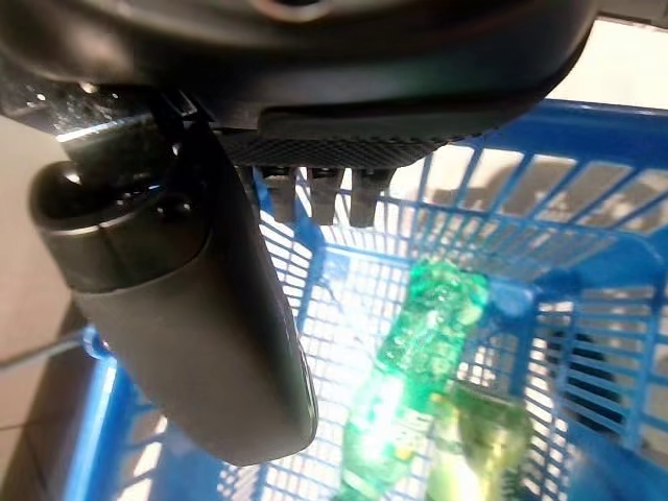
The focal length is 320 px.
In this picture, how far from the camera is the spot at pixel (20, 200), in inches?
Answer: 16.3 in.
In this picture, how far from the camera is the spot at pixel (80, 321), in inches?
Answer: 18.5 in.
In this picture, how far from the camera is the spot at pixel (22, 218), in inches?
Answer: 16.5 in.
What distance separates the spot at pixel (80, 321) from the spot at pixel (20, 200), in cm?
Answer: 18.8 cm.
